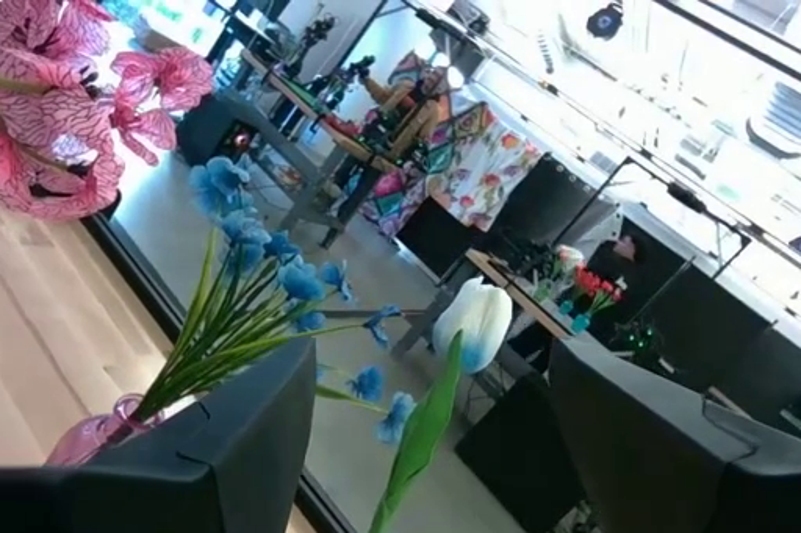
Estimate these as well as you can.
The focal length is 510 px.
Figure out the distance from the fingertips to the leaf located at <426, 427>.
Answer: about 0.153 m
